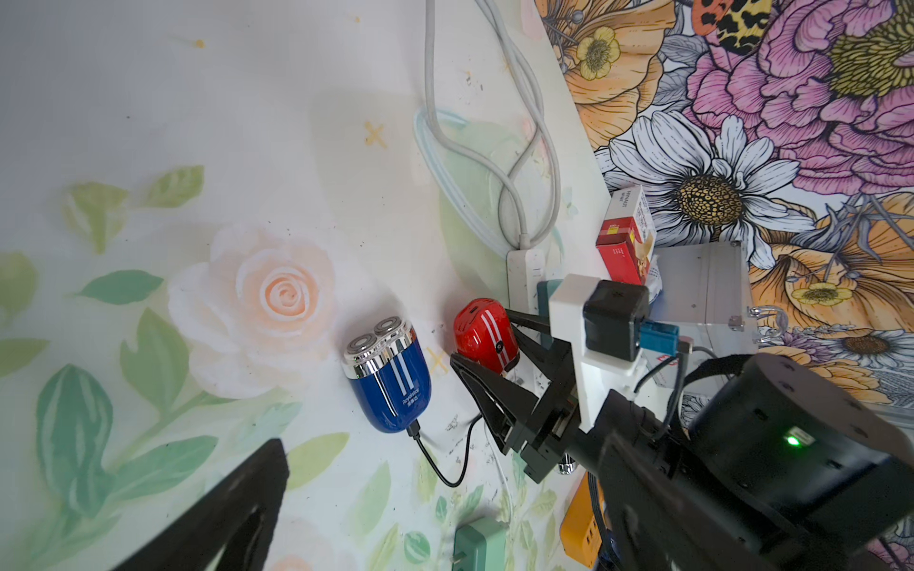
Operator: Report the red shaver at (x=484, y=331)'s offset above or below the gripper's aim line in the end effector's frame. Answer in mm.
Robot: 72 millimeters down.
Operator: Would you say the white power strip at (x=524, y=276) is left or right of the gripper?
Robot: Right.
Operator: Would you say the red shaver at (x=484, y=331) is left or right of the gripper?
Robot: Right.
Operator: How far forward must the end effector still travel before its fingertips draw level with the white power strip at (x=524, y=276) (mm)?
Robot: 247 millimeters.
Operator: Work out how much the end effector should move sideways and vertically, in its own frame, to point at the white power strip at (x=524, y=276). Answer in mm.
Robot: 84 millimeters to the right; 69 millimeters down.
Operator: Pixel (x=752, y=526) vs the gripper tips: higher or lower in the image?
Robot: Lower.
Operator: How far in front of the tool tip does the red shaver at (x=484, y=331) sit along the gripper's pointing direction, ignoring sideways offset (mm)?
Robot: 158 millimeters.
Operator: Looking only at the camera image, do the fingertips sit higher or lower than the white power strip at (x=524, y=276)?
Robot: Lower.
